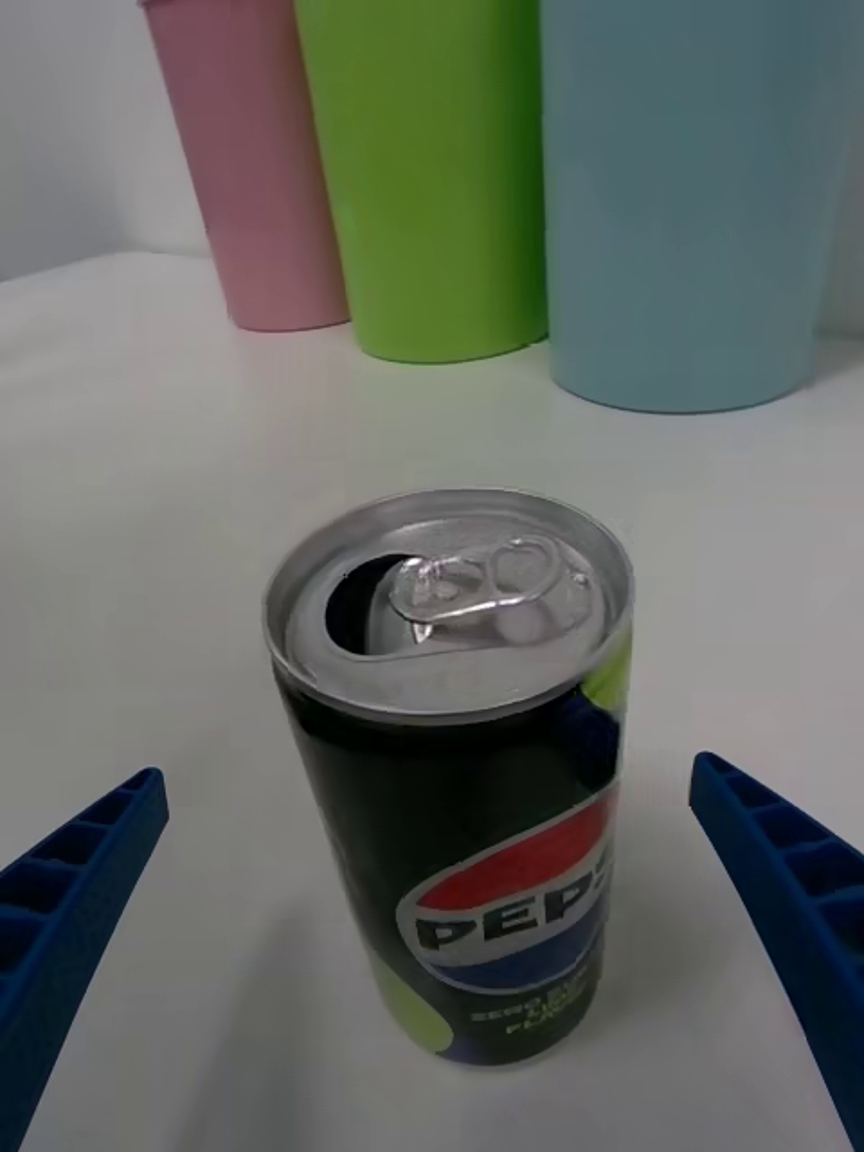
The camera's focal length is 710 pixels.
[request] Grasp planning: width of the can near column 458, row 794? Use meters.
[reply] 0.046 meters
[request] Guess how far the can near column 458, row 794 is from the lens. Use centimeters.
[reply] 8.7 centimeters
